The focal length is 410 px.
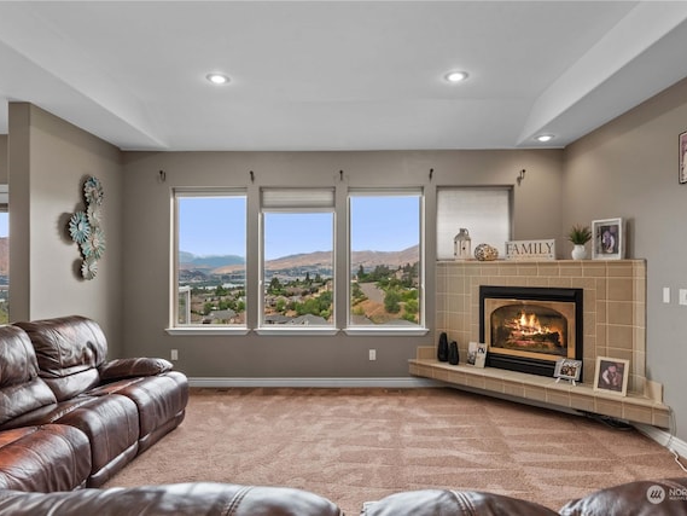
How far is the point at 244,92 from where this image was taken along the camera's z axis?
3654mm

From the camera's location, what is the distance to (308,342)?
4.65 metres

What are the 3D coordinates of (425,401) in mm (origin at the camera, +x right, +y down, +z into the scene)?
(828, 1448, 4081)

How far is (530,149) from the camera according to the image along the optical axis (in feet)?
14.8

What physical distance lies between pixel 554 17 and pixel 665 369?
2690mm

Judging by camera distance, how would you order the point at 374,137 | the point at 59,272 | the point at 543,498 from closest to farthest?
1. the point at 543,498
2. the point at 59,272
3. the point at 374,137

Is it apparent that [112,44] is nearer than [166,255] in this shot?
Yes

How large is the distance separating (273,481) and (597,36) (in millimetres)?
3617

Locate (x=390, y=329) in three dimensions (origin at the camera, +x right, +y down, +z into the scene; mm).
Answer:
(537, 812, 4621)

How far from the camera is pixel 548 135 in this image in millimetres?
4083

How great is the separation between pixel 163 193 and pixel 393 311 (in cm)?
297

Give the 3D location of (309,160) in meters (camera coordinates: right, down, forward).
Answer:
(-0.39, -1.12, 4.66)

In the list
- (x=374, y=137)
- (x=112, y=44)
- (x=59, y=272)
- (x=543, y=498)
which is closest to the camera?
(x=543, y=498)

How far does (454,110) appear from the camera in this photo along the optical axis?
398 centimetres

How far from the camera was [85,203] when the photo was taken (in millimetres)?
3966

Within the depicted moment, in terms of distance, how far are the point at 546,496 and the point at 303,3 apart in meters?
3.23

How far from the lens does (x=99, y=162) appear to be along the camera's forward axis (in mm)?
4218

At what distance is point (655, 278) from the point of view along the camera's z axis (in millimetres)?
3180

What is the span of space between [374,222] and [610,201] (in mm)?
2334

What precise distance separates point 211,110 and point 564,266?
12.3 feet

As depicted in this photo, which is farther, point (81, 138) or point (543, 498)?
point (81, 138)

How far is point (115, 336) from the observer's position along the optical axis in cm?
456
